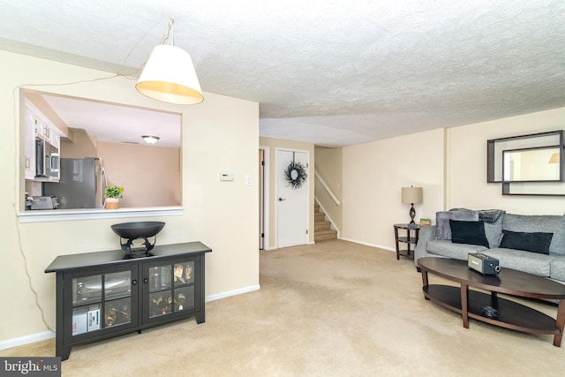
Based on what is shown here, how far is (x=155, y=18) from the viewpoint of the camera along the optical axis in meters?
1.52

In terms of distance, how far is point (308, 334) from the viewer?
2.14m

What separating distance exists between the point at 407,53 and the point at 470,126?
293 centimetres

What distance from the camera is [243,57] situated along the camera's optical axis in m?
1.99

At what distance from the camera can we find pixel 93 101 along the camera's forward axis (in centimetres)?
228

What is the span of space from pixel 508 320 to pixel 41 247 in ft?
12.3

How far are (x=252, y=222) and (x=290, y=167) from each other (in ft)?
8.16

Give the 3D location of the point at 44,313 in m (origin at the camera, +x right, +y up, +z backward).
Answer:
(-1.87, -0.98, -2.08)

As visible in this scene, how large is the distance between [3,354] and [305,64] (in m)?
3.06

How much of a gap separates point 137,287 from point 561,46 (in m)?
3.50

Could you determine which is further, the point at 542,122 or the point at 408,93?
the point at 542,122

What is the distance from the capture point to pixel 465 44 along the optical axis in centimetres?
179

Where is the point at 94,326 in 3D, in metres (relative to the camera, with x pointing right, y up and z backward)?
(-1.38, -1.00, -1.94)

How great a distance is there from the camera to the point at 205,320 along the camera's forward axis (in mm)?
2361

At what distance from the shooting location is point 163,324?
2260 millimetres

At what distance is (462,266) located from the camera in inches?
103

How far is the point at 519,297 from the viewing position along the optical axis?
2846 millimetres

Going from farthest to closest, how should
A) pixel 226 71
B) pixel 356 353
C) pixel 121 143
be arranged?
1. pixel 121 143
2. pixel 226 71
3. pixel 356 353

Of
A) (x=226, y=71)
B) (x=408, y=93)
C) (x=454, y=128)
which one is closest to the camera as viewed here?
(x=226, y=71)

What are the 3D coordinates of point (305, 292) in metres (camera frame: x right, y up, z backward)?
(0.27, -1.18, -3.01)

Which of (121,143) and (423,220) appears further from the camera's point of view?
(121,143)

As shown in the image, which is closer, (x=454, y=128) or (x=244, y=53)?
(x=244, y=53)

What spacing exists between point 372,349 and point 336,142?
13.9 feet
